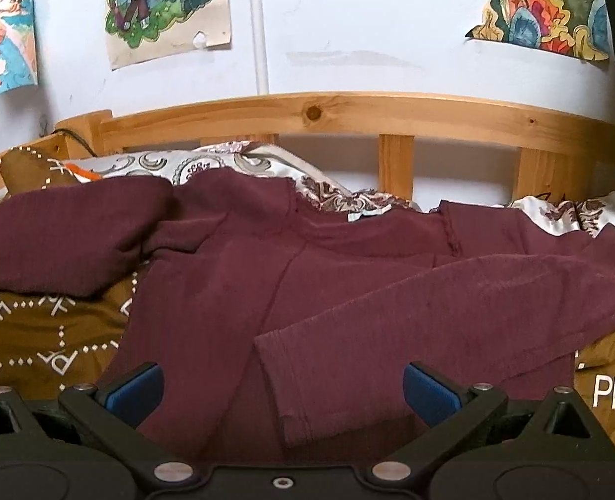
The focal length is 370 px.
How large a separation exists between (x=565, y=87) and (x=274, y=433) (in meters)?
0.57

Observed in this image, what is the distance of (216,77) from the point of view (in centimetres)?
54.2

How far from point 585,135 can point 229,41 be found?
53.7 cm

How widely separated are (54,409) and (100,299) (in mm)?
267

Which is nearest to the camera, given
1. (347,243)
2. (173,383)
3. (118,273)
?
(173,383)

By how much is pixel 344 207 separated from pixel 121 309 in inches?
11.22

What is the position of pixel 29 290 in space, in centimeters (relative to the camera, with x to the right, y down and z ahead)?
(-26.0, 3.3, 27.2)

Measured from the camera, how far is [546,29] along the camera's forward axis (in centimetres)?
37.9

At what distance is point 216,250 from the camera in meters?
0.36

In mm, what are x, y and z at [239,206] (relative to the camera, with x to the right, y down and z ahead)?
(-76, -50, 411)

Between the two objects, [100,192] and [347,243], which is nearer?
[100,192]

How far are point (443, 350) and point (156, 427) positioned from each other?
207mm

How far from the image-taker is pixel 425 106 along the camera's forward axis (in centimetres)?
42.6

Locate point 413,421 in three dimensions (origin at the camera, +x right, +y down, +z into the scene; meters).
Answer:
(0.070, 0.109, 0.213)

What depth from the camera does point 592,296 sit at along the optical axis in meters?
0.20

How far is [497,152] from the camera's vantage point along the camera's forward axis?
1.471 ft

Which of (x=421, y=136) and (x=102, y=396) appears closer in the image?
(x=102, y=396)

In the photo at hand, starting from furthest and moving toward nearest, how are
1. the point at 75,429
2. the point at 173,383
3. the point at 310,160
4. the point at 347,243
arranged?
the point at 310,160 → the point at 347,243 → the point at 173,383 → the point at 75,429

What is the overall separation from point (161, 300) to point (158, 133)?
1.136ft

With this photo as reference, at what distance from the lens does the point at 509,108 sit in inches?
15.48

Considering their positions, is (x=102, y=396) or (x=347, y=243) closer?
(x=102, y=396)

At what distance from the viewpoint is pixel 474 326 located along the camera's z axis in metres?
0.23

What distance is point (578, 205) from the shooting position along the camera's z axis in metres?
0.36
